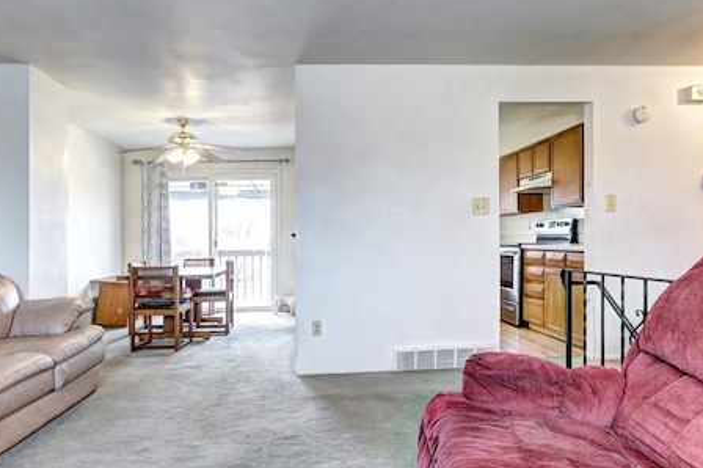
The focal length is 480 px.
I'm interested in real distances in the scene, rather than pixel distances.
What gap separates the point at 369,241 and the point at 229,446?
1730 mm

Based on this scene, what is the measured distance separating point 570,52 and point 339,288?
234cm

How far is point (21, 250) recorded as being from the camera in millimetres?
3517

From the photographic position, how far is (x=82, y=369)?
2.97 metres

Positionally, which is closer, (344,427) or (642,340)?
(642,340)

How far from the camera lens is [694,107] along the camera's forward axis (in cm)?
358

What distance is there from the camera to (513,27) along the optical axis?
286 cm

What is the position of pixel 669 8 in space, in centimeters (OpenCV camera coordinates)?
(177, -126, 260)

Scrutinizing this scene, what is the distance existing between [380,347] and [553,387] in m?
2.08

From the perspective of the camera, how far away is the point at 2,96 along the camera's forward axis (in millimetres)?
3517

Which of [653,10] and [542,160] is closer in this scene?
[653,10]

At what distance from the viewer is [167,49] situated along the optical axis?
3184 millimetres

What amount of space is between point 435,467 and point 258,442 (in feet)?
4.36

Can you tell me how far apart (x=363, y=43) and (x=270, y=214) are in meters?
4.10

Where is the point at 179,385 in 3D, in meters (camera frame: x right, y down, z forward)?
(-1.20, 1.06, 3.40)

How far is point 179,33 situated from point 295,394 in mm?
2371

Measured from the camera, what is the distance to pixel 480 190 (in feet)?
11.9

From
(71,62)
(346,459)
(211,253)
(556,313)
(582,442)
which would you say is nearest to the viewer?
(582,442)

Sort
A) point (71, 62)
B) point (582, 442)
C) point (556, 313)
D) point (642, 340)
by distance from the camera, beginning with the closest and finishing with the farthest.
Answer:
point (582, 442) < point (642, 340) < point (71, 62) < point (556, 313)

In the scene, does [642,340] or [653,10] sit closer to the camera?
[642,340]

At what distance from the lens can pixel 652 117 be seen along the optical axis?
3582 millimetres

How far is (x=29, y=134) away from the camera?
3531 mm

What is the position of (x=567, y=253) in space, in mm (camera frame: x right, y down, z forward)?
(1894, 171, 4151)
